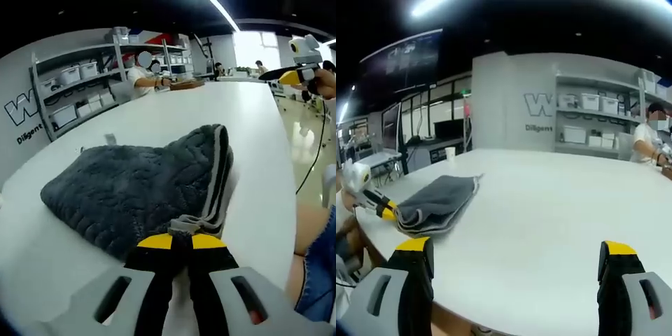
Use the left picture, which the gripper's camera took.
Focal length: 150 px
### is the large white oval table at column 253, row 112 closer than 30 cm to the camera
No

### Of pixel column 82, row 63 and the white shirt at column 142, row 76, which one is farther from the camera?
Pixel column 82, row 63

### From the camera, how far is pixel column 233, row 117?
39.7 cm

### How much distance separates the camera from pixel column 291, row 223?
11.3 cm

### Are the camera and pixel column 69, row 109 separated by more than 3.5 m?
No

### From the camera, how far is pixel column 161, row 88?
159.2 cm

